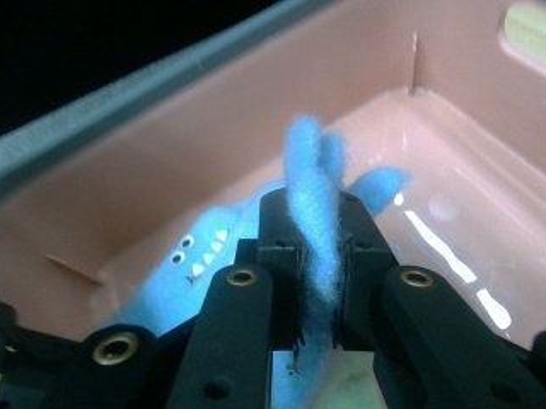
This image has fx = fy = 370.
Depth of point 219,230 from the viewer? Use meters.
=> 0.126
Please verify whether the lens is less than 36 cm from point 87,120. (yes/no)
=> yes
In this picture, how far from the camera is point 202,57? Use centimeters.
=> 17.0
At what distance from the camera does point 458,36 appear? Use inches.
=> 7.5
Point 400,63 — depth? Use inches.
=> 8.8
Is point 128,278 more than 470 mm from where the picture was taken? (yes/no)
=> no
